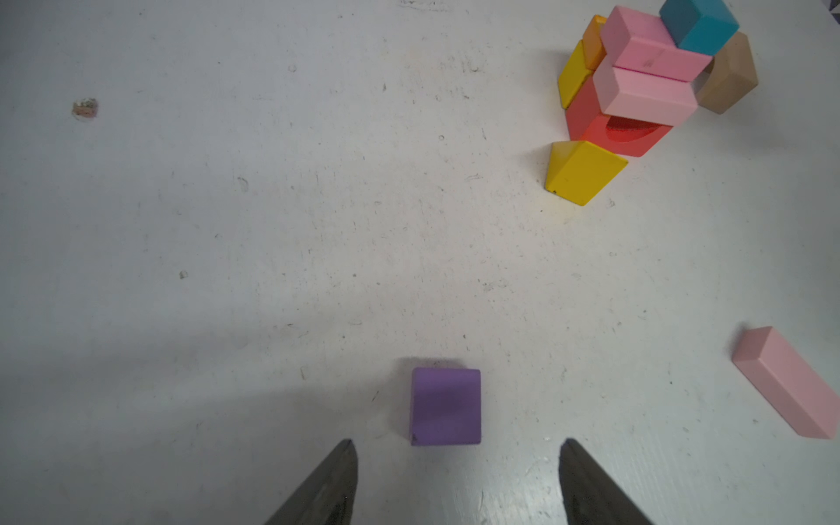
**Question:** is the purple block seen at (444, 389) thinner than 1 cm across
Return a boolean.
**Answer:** false

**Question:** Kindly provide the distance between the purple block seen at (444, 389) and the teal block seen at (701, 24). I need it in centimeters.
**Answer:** Around 22.5 cm.

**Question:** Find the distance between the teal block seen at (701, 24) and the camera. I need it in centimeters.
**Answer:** The teal block seen at (701, 24) sits about 15.9 cm away.

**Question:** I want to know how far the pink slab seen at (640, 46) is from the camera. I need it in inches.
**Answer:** I'd estimate 6.6 in.

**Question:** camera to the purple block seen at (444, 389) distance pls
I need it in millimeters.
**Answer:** The camera is 128 mm from the purple block seen at (444, 389).

